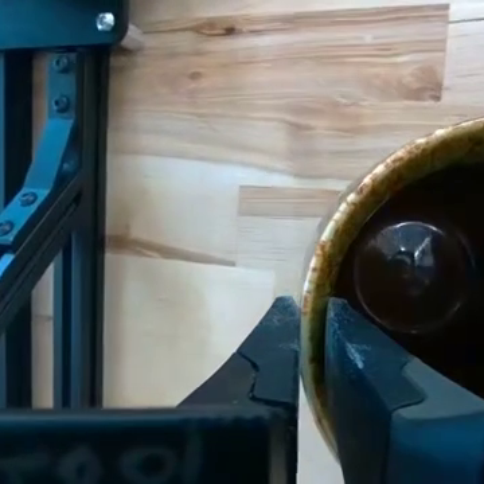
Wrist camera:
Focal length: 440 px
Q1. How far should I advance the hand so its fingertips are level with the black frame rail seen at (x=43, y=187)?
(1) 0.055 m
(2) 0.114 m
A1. 2

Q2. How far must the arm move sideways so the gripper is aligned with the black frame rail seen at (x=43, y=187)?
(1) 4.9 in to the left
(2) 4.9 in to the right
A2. 1

